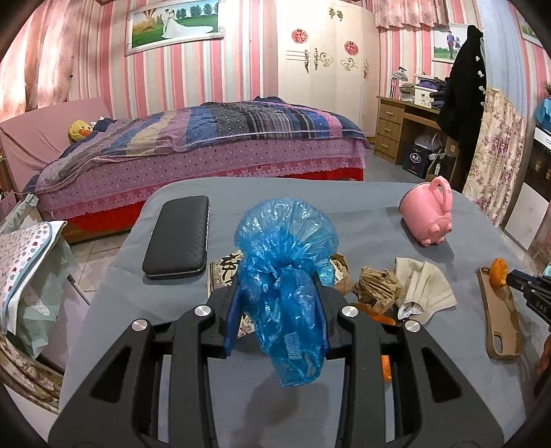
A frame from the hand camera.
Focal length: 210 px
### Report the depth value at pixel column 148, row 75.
1918 millimetres

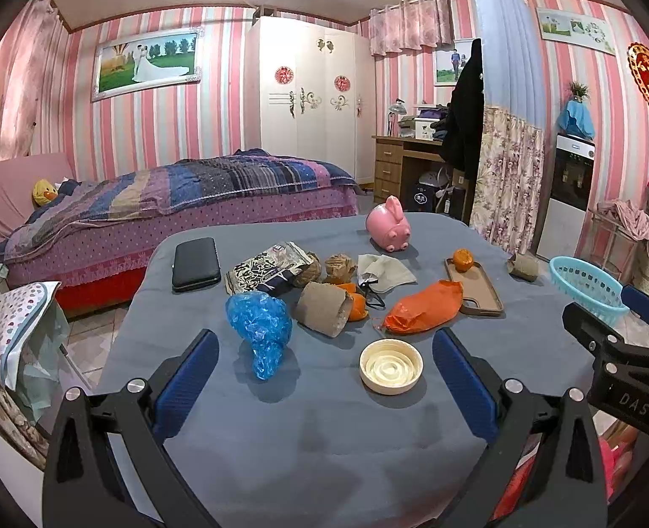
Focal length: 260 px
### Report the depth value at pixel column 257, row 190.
1187 millimetres

